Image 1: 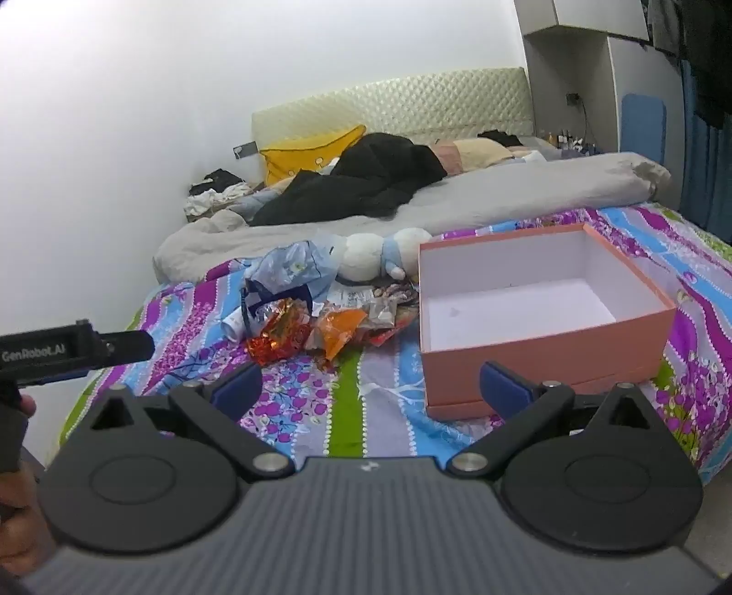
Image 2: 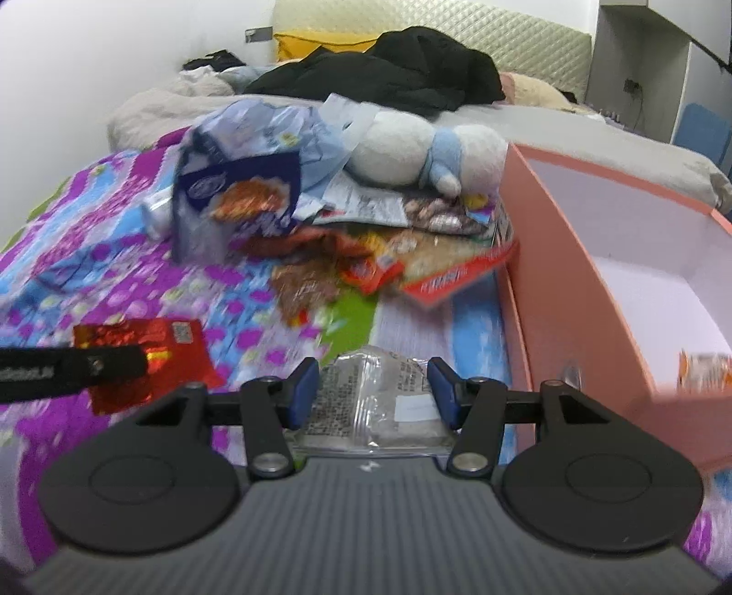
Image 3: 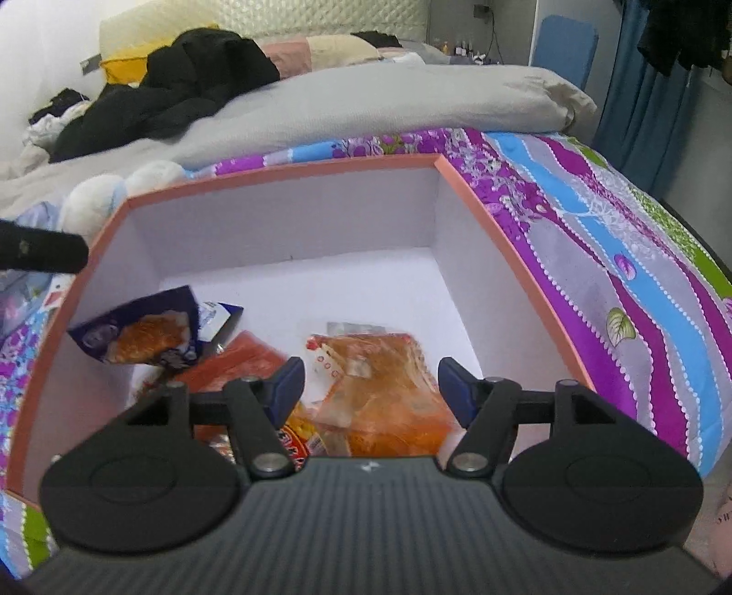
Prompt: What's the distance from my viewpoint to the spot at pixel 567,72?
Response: approximately 114.5 cm

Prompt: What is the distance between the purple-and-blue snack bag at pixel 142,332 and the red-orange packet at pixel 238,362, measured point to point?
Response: approximately 8.5 cm

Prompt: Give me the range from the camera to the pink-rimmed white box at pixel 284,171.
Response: approximately 30.2 cm

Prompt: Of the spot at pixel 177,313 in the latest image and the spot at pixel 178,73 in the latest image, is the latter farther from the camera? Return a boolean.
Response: true

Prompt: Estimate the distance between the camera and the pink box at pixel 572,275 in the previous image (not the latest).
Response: approximately 15.7 cm

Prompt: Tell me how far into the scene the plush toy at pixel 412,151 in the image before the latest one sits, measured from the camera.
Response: approximately 39.1 cm

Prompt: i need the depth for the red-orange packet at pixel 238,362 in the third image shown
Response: approximately 24.4 cm

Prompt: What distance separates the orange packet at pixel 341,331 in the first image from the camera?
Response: approximately 54.0 cm

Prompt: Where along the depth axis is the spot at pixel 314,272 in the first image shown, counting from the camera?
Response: approximately 72.5 cm

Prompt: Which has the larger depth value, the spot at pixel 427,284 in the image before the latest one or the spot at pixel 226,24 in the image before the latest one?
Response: the spot at pixel 226,24 in the image before the latest one

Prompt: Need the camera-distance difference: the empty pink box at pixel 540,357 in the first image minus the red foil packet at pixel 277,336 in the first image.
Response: approximately -22.6 cm

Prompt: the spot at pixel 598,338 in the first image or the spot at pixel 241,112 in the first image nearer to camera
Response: the spot at pixel 598,338 in the first image

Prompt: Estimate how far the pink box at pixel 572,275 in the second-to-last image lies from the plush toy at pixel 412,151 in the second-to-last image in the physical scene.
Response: approximately 28.7 cm

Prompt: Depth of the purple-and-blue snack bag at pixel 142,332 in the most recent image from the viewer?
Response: approximately 22.5 cm

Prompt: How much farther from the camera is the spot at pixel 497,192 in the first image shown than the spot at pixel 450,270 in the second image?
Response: 64.9 cm

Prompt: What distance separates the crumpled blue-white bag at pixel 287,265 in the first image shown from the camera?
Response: approximately 72.8 cm

